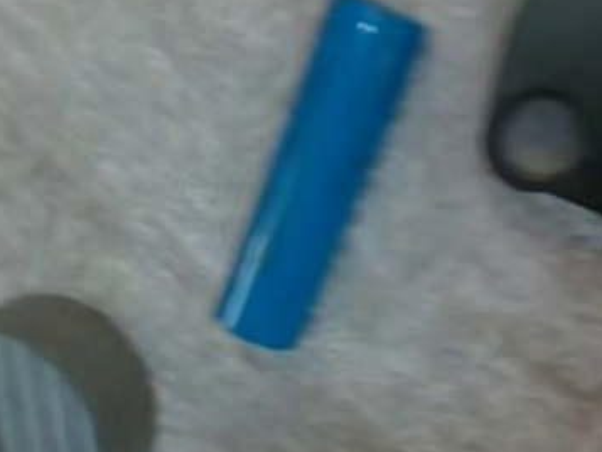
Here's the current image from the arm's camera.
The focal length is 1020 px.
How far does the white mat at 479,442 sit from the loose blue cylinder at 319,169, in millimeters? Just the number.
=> 63
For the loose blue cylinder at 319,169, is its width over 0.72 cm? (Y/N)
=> Y
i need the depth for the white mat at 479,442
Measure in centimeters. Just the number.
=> 20.4
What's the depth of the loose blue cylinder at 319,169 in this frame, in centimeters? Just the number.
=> 18.4
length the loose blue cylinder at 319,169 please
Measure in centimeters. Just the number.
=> 6.5
